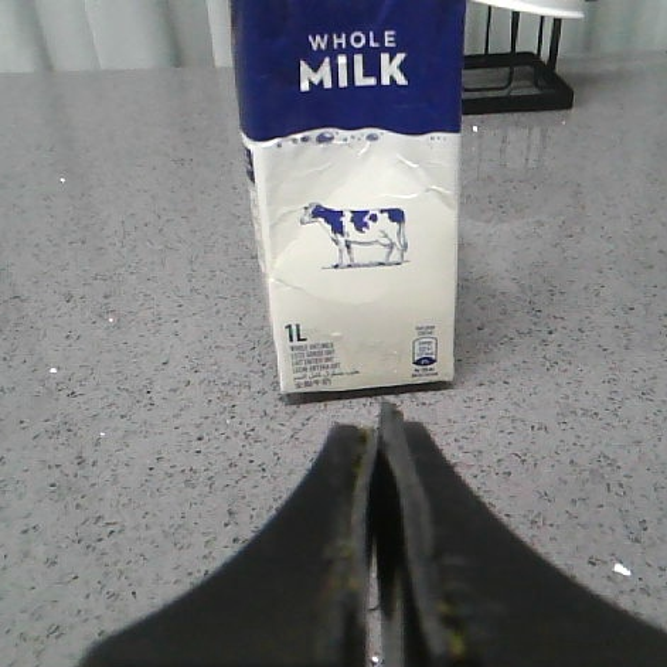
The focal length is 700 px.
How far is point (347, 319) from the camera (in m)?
0.273
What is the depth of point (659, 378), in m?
0.308
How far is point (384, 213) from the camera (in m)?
0.253
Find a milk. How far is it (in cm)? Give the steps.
Position in the image: (349, 200)
Opposite edges: (251, 198), (458, 198)
Size in pixels = 458 - 251 = 207 px
Physical size ≈ 7.4 cm
Depth = focal length * physical size / size in pixels = 700 * 7.4 / 207 = 25.0 cm
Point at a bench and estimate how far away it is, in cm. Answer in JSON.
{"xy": [656, 310], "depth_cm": 35.0}
